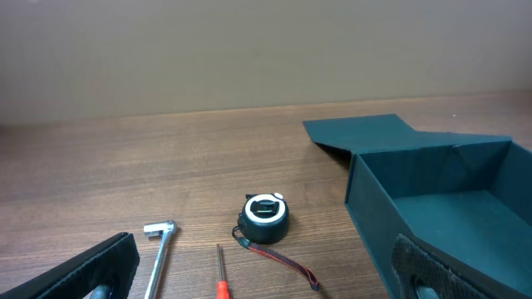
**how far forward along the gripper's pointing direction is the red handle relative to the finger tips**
Estimated 9.8 centimeters.

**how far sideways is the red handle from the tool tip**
Roughly 4.1 centimeters left.

